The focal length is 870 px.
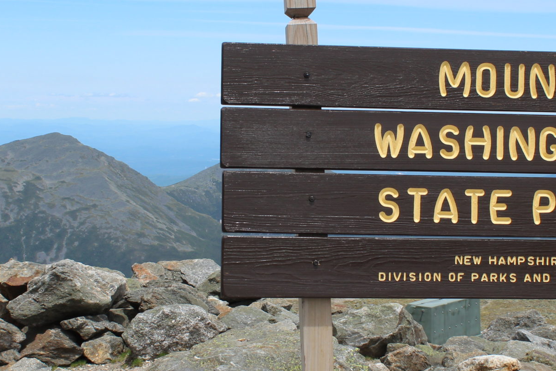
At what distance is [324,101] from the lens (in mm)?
7158

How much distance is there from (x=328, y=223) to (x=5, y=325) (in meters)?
13.9

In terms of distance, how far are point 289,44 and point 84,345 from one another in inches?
516

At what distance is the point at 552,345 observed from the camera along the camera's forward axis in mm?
25891

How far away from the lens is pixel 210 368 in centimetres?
964

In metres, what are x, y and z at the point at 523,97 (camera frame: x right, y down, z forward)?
(2.07, -0.74, 7.28)

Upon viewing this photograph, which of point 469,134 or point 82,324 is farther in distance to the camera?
point 82,324

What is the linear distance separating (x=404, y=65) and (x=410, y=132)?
57 centimetres

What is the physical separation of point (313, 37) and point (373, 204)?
1488mm

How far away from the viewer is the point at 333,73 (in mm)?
7170

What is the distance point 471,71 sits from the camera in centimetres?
728

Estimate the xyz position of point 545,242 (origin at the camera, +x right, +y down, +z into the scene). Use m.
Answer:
(2.27, 0.48, 7.33)

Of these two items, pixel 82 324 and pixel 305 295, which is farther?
pixel 82 324

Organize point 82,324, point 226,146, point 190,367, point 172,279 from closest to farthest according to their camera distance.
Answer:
point 226,146 → point 190,367 → point 82,324 → point 172,279

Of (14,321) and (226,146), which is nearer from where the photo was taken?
(226,146)

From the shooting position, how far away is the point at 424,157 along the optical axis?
7203mm

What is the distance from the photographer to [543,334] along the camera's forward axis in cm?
2871

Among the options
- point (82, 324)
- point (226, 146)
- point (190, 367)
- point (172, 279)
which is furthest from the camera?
point (172, 279)

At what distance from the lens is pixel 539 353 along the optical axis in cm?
1852

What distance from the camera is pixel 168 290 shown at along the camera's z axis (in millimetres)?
20897

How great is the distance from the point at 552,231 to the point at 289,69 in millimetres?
2607

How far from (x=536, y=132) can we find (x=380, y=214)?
1509 mm

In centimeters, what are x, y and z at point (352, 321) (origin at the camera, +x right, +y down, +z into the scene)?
(164, 298, 1893)
